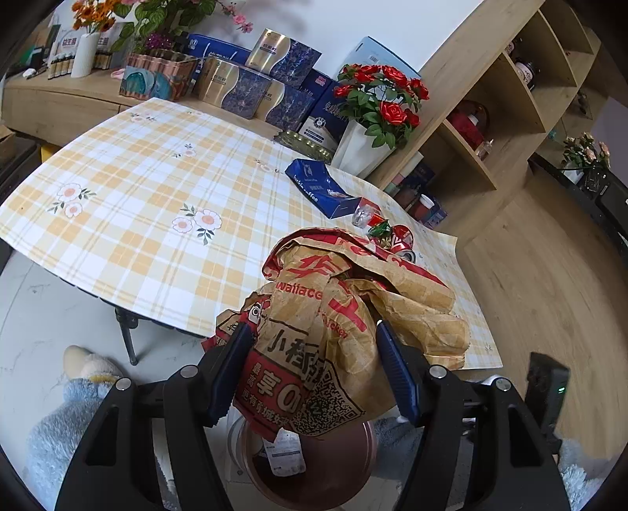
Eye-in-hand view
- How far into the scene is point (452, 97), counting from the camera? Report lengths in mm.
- About 518 millimetres.
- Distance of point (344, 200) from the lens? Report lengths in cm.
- About 47.0 centimetres.
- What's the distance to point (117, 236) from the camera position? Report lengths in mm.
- About 204 millimetres.
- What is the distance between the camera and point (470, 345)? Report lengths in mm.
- About 498 millimetres.
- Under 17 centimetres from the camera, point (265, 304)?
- Yes.
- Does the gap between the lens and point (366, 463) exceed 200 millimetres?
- Yes.
